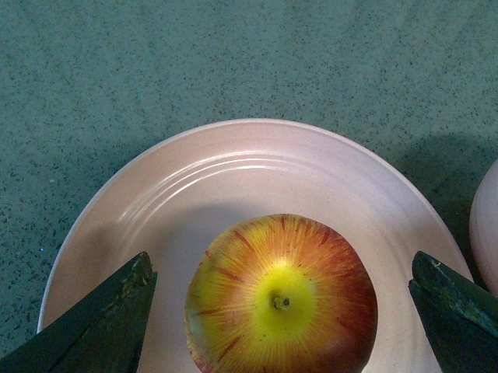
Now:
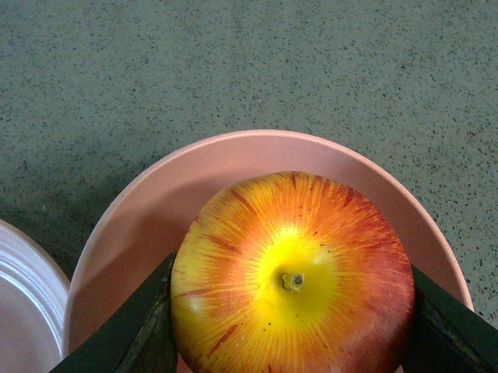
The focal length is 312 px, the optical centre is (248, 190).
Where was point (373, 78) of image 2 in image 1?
out of view
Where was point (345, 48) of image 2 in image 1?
out of view
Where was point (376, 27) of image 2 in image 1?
out of view
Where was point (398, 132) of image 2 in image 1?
out of view
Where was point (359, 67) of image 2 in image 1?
out of view
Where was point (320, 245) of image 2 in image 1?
moved
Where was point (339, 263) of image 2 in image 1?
moved
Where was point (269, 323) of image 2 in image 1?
moved
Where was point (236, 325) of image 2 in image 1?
moved
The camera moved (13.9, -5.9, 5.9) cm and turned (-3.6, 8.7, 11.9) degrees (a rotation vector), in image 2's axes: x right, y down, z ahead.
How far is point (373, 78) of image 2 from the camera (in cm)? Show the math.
Match in image 1: out of view, so can't triangulate
Estimated depth ~ 23.1 cm
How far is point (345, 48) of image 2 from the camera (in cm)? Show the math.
Match in image 1: out of view, so can't triangulate
Estimated depth ~ 24.3 cm
